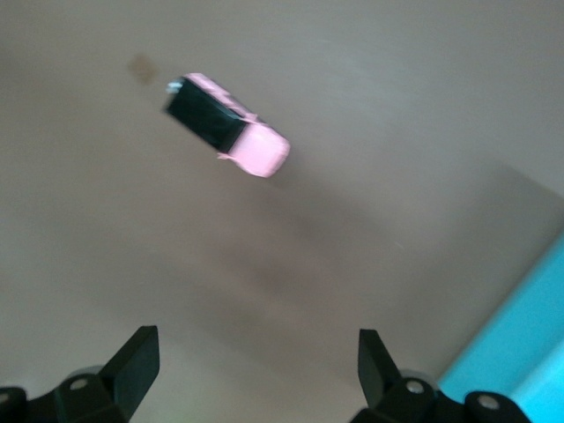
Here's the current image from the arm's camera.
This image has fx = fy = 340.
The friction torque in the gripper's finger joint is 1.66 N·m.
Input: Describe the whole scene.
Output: A small pink and black object that looks like a toy vehicle sits on a plain greyish surface. Two black gripper fingers reach in from the bottom of the view, and part of a bright blue object shows at the lower right. The picture is slightly blurry.
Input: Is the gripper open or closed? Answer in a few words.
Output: It is open.
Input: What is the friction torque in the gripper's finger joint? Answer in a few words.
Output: 1.66 N·m
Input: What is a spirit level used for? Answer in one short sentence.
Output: It is used to check whether a surface is level or upright.
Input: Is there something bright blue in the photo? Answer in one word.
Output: Yes
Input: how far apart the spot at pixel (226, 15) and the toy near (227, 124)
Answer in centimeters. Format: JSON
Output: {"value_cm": 12.5}
